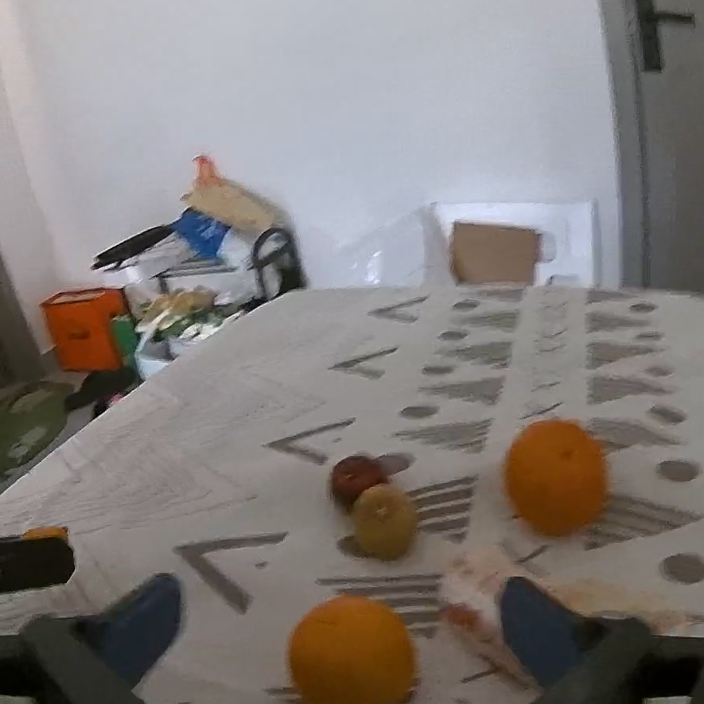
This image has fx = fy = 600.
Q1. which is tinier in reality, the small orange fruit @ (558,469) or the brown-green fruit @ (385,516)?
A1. the brown-green fruit

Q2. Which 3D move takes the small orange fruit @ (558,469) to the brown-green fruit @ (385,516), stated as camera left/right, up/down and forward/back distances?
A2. left 62 mm, down 18 mm and forward 15 mm

